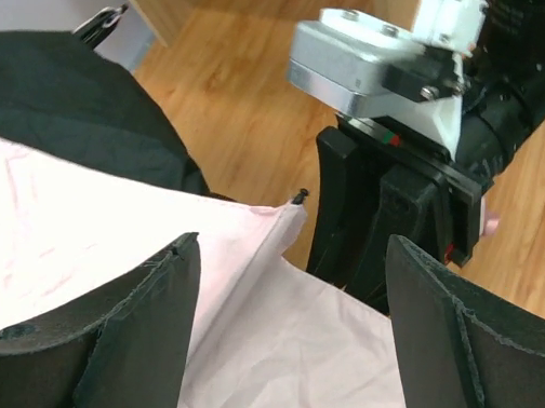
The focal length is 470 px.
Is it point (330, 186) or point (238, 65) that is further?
point (238, 65)

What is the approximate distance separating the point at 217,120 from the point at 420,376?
23.96 inches

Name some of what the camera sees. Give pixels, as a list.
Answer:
- pink fabric (47,240)

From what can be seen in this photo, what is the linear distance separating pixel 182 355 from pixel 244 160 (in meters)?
0.525

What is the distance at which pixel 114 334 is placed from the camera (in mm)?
81

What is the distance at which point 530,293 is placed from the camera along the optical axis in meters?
0.473

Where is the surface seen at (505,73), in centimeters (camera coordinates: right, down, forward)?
(11.6, -6.5, 22.3)

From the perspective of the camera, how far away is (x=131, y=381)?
0.295 ft

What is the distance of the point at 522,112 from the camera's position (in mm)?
229

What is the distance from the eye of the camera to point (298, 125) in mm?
639

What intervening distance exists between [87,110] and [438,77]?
0.150 metres

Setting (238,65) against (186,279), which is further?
(238,65)

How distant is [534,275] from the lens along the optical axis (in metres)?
0.478

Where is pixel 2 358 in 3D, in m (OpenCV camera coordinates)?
(-0.028, 0.016, 0.051)

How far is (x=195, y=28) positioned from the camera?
2.541 ft

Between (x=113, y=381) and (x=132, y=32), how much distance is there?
789mm

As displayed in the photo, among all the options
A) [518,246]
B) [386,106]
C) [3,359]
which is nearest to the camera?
[3,359]

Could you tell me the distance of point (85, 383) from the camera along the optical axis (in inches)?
2.76
